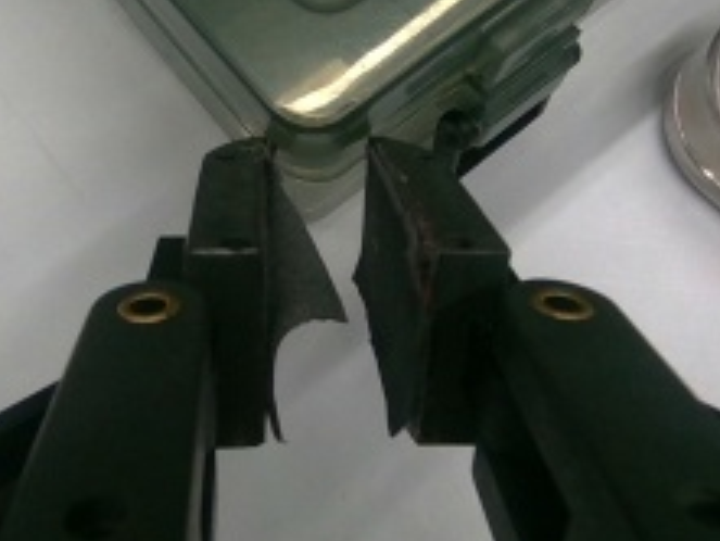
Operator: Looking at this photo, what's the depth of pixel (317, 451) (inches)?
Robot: 5.1 in.
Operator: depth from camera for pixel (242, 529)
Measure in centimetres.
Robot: 12.4 cm.
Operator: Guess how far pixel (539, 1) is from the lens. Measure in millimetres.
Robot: 104 mm.
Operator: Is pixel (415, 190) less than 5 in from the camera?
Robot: Yes.
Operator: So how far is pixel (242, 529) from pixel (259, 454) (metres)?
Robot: 0.013 m.
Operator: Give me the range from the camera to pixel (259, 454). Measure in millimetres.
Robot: 127 mm.
